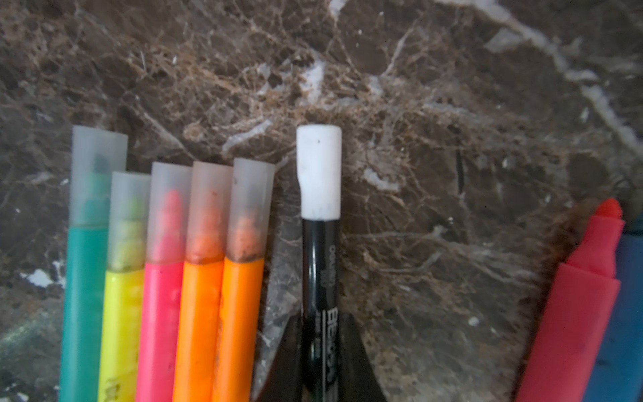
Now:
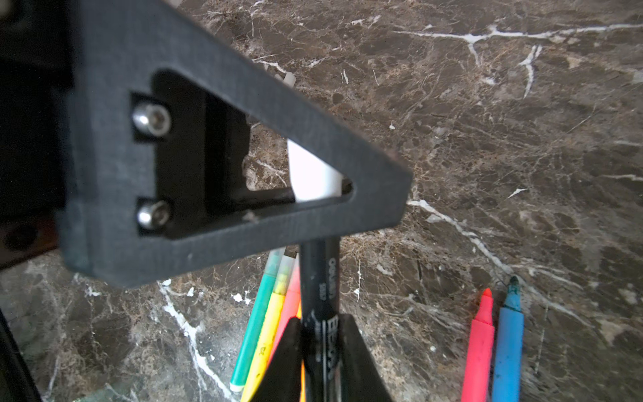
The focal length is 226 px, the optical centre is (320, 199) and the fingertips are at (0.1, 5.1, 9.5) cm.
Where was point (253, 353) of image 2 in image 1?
[97, 395]
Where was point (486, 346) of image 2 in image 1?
[602, 320]
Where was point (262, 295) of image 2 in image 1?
[81, 277]
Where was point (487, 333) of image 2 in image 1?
[607, 294]
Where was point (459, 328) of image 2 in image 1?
[528, 280]
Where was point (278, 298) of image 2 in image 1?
[125, 279]
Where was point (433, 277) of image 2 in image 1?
[488, 186]
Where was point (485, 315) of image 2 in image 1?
[599, 259]
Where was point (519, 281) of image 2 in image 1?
out of view
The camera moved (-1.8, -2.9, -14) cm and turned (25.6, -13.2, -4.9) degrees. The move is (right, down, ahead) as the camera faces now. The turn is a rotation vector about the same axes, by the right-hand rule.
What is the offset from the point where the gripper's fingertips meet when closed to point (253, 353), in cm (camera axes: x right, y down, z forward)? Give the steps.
In image 1: (97, 395)
Lens distortion: small
With the camera's turn undone = (97, 395) rotated by (-25.6, 13.2, 4.9) degrees = (58, 556)
Shift in y = 556 - 353 = 203 px
Pixels from centre = 556 - 199 = 357 px
Depth = (focal length * move down - pixels from centre * move ahead) / shift = (226 * (-2.9) - 357 * (-14)) / 203 = (-655.4 - (-4998)) / 203 = 4342.6 / 203 = 21.4 cm
Right of the camera: about -6.3 cm
Down from the camera: about 13.6 cm
From the fingertips = (right, down, depth) - fingertips = (-6.3, 13.6, 21.4) - (0.1, 5.1, 9.5) = (-6.4, 8.5, 11.9) cm
Would the fingertips close on that exact spot? no
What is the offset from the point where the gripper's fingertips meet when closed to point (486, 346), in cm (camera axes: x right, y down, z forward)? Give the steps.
In image 1: (602, 320)
Lens distortion: small
With the camera's turn undone = (602, 320) rotated by (-25.6, 13.2, 4.9) degrees = (1177, 810)
Shift in x = 1177 - 486 = 691 px
Pixels from centre = 1177 - 320 = 857 px
Depth = (focal length * move right - pixels from centre * move ahead) / shift = (226 * (-1.8) - 857 * (-14)) / 691 = (-406.8 - (-11998)) / 691 = 11591.2 / 691 = 16.8 cm
Right of the camera: about 12.4 cm
Down from the camera: about 10.2 cm
From the fingertips = (right, down, depth) - fingertips = (12.4, 10.2, 16.8) - (0.1, 5.1, 9.5) = (12.3, 5.1, 7.3) cm
Would the fingertips close on that exact spot? no
